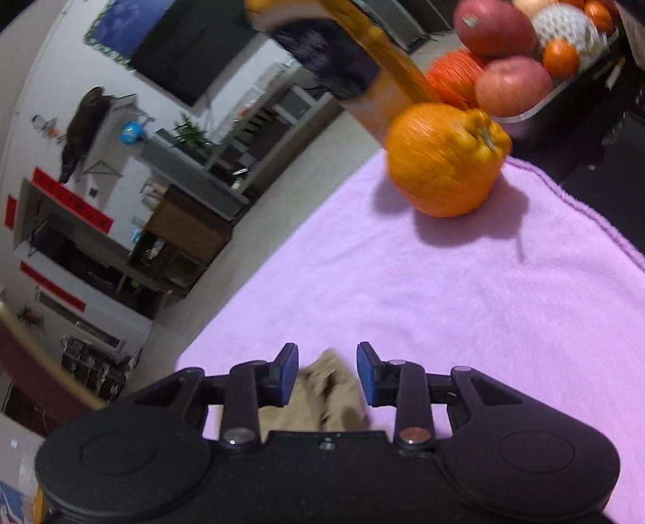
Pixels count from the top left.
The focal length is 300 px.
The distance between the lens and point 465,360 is 0.18 m.
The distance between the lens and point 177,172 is 1.87 m.
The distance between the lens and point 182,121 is 1.79 m.
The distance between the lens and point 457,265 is 0.22 m.
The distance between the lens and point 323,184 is 1.44 m.
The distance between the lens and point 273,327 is 0.37 m.
